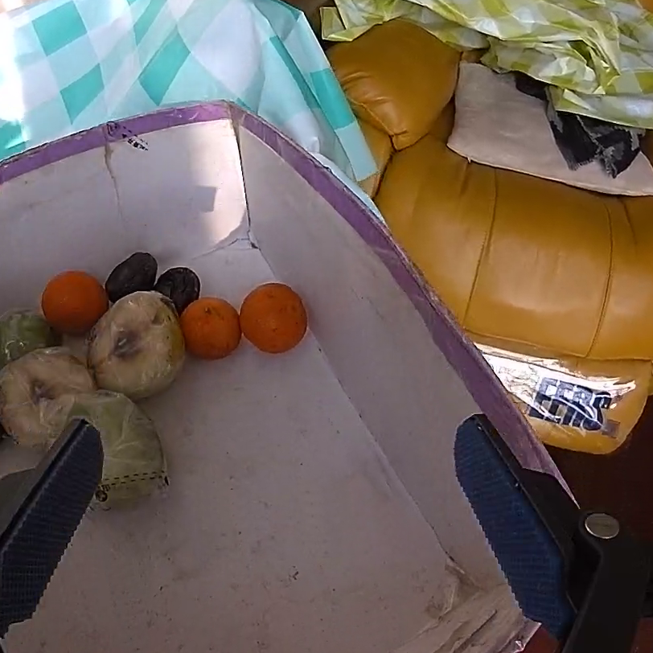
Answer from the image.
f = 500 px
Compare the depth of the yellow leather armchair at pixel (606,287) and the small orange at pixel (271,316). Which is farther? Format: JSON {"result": "yellow leather armchair"}
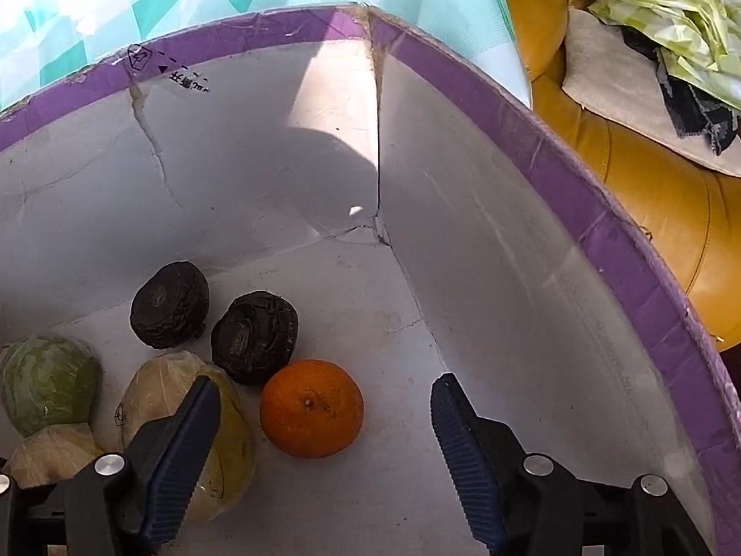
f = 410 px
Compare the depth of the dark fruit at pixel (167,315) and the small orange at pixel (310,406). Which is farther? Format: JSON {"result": "dark fruit"}
